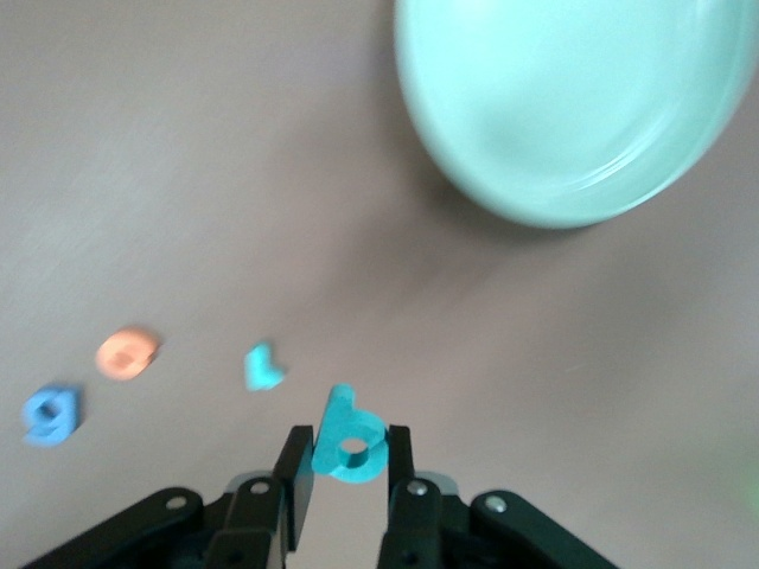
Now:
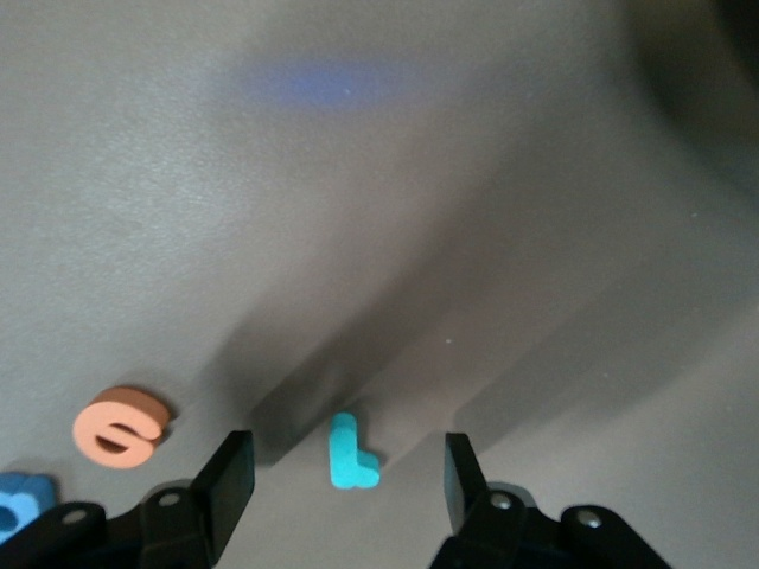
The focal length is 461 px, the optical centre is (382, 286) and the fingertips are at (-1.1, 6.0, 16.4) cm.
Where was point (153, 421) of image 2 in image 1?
[147, 349]
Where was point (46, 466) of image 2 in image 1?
[75, 380]
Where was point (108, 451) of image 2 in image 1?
[116, 368]
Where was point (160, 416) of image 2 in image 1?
[152, 345]
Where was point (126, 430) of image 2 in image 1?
[128, 355]
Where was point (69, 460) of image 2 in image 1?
[90, 376]
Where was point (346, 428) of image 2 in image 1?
[264, 350]
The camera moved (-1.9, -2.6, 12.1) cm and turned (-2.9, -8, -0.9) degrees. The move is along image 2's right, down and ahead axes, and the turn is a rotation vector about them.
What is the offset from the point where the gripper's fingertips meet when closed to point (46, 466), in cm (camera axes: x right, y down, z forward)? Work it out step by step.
Match in image 1: (75, 380)
Lens distortion: small
Without the rotation = (75, 380) rotated by (2.9, 8, 0.9) degrees = (161, 346)
Shift in y = 346 - 466 = -120 px
Pixels from centre = 346 - 286 = 60 px
Depth = (focal length × move down - pixels from centre × move ahead) / shift = (461 × (-2.6) - 60 × 12.1) / (-120) = (-1198.6 - 726) / (-120) = -1924.6 / (-120) = 16.0 cm
Right of the camera ≈ -11.8 cm
Down from the camera ≈ 6.4 cm
From the fingertips = (right, down, depth) - fingertips = (-11.8, 6.4, 16.0) - (-1.1, 6.0, 16.4) = (-10.7, 0.4, -0.4) cm
Between the fingers? no
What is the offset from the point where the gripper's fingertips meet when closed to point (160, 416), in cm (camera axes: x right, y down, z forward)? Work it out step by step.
Match in image 1: (152, 345)
Lens distortion: small
Without the rotation = (152, 345) rotated by (2.9, 8, 0.9) degrees = (228, 316)
Shift in y = 316 - 416 = -100 px
Pixels from centre = 316 - 286 = 30 px
Depth = (focal length × move down - pixels from centre × move ahead) / shift = (461 × (-2.6) - 30 × 12.1) / (-100) = (-1198.6 - 363) / (-100) = -1561.6 / (-100) = 15.6 cm
Right of the camera = (x - centre x) × depth / focal length = (160 - 382) × 15.6 / 461 = -7.5 cm
Down from the camera = (y - centre y) × depth / focal length = (416 - 286) × 15.6 / 461 = 4.4 cm
From the fingertips = (right, down, depth) - fingertips = (-7.5, 4.4, 15.6) - (-1.1, 6.0, 16.4) = (-6.4, -1.6, -0.8) cm
Between the fingers? no
